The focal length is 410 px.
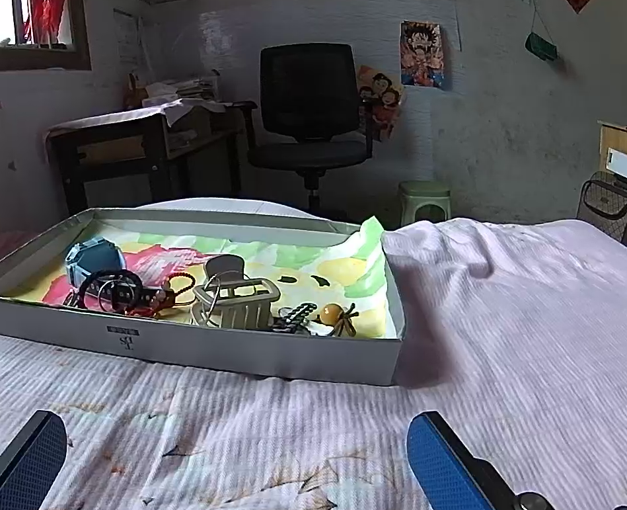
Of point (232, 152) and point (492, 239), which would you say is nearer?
point (492, 239)

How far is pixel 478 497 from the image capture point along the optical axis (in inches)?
2.68

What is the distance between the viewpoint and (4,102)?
2.700 feet

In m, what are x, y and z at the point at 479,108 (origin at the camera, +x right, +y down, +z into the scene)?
(0.970, -0.830, 2.075)

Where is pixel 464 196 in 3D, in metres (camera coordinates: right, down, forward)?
(0.894, -0.353, 2.257)

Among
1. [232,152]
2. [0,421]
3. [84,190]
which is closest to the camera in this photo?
[0,421]

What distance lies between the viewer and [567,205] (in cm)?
224.3

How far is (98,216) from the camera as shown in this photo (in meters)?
0.467

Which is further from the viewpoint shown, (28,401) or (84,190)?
(84,190)

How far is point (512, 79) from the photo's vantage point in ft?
6.552

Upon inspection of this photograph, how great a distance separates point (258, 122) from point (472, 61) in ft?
4.114

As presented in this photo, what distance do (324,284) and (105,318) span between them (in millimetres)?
209

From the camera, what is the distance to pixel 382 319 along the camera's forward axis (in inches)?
12.55

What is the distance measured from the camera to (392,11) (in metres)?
1.901

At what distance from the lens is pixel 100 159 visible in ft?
3.480

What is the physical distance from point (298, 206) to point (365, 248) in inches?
73.62

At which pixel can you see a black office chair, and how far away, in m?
(313, 111), 1.856 m

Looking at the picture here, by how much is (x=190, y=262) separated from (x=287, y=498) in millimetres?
287
